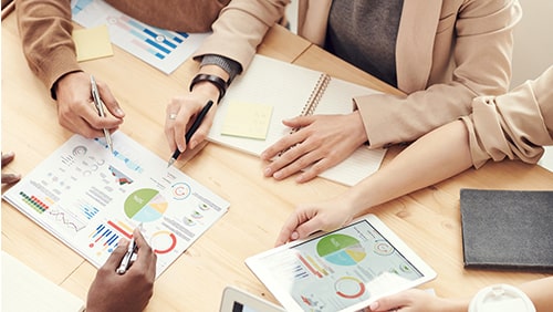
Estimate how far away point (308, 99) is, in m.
1.41
